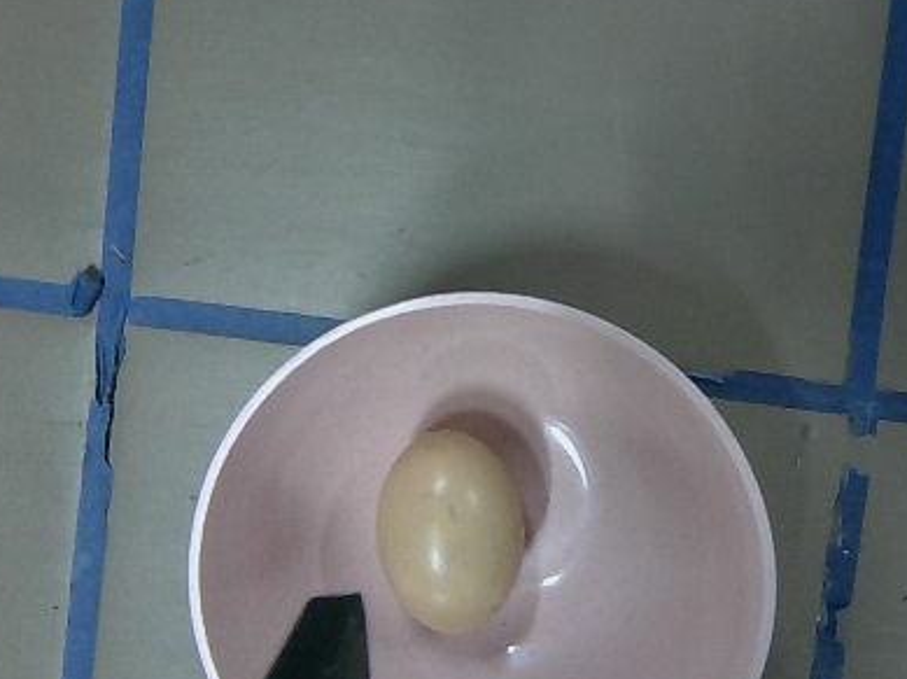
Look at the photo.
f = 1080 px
Aligning the TCP with the brown egg at pixel <453, 535> requires a shift to the left.
The gripper's remaining advance to be level with the brown egg at pixel <453, 535> is 0.135 meters.
The camera is separated from the pink bowl at pixel <658, 442> by 0.311 meters.
